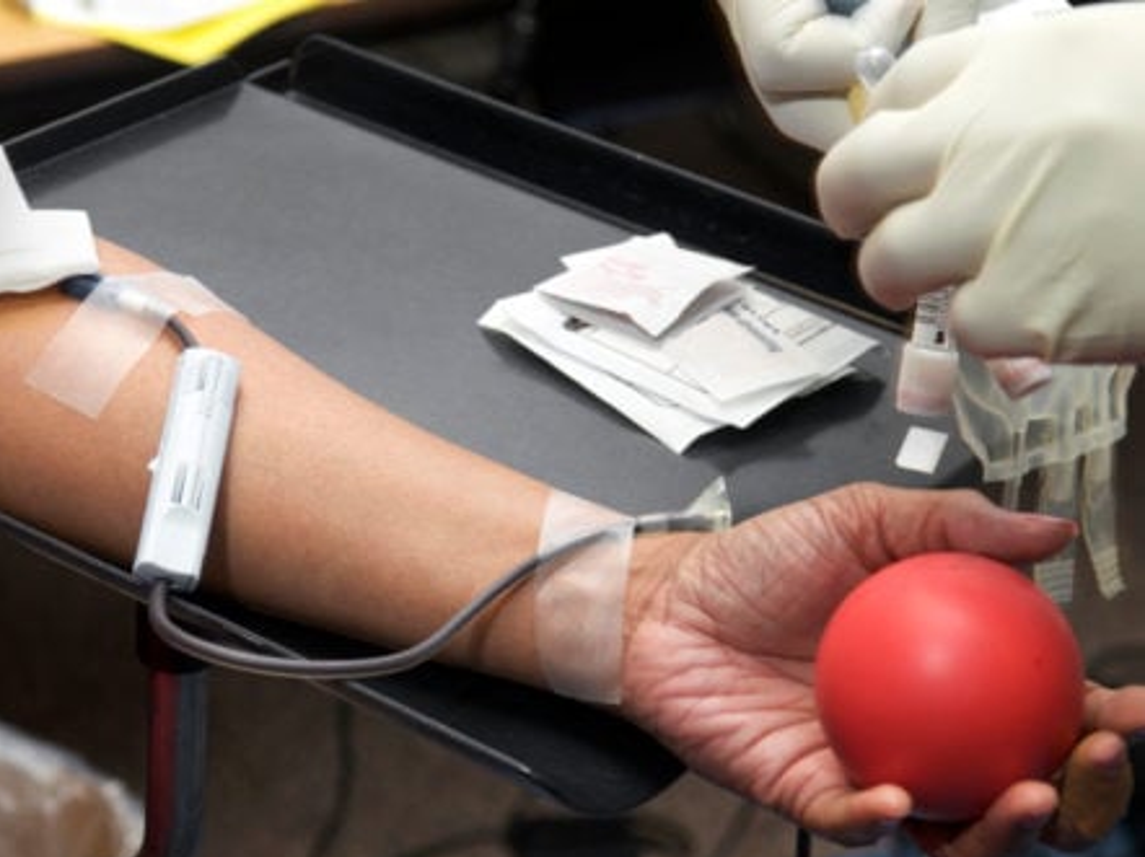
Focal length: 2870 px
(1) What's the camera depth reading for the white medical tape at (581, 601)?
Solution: ~82.3 cm
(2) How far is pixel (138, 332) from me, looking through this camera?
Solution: ~88.1 cm
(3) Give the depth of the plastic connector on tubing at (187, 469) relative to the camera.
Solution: ~82.5 cm
